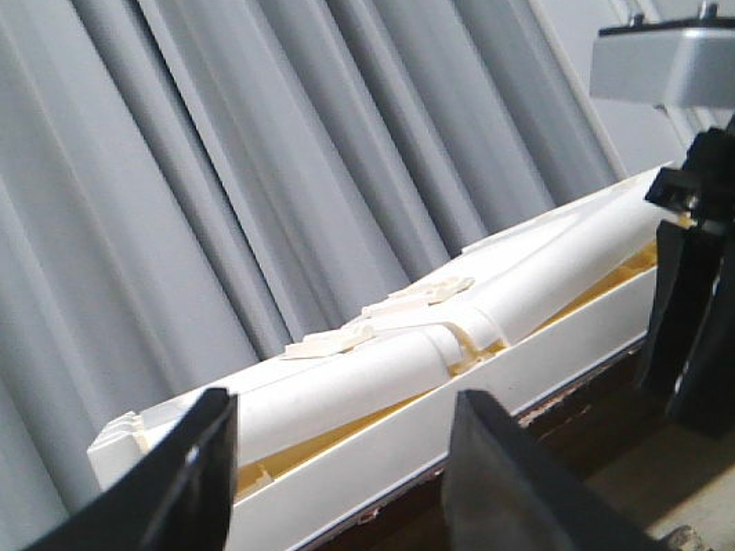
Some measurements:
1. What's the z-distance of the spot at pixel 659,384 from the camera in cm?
26.5 cm
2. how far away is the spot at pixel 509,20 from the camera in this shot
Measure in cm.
105.4 cm
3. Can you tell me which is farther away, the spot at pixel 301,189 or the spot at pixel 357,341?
The spot at pixel 301,189
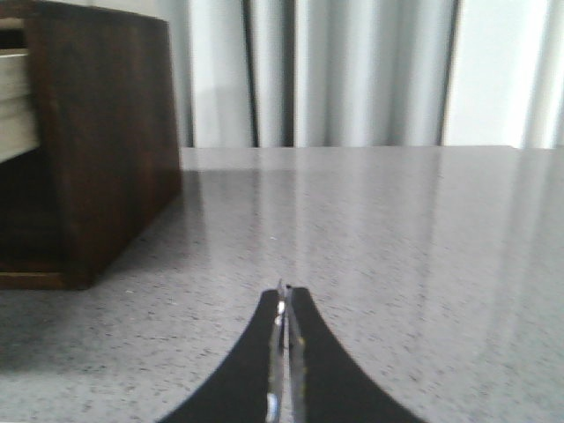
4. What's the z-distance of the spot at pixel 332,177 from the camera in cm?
61.0 cm
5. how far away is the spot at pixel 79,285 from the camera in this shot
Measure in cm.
33.8 cm
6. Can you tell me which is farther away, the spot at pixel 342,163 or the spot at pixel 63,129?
The spot at pixel 342,163
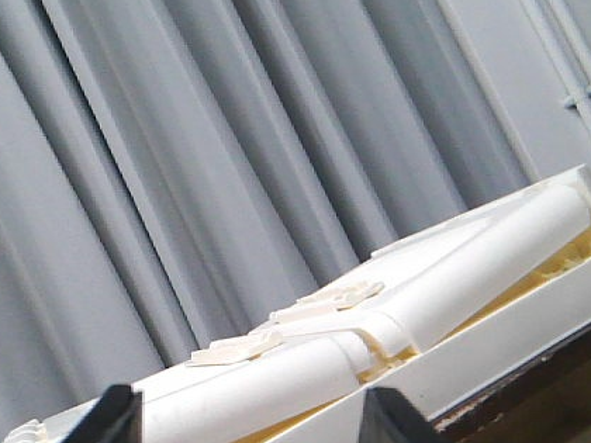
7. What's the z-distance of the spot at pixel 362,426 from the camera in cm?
11.2 cm
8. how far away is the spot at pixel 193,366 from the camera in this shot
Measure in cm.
42.6 cm
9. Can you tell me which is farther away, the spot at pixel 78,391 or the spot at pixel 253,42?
The spot at pixel 253,42
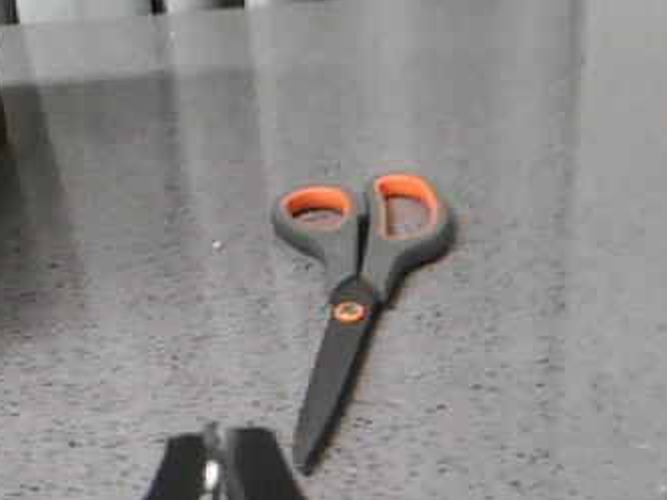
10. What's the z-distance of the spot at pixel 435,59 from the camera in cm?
64.1 cm
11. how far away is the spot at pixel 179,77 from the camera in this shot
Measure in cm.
64.5 cm
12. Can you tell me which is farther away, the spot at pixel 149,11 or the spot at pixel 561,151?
The spot at pixel 149,11
